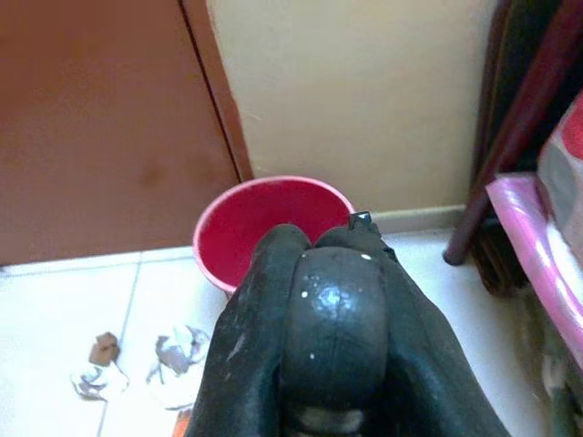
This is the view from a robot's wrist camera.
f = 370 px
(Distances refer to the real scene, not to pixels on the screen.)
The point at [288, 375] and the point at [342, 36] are 60.3 centimeters apart.
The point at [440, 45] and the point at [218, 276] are 54.7 centimeters apart.
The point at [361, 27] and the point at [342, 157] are 26.3 centimeters apart.
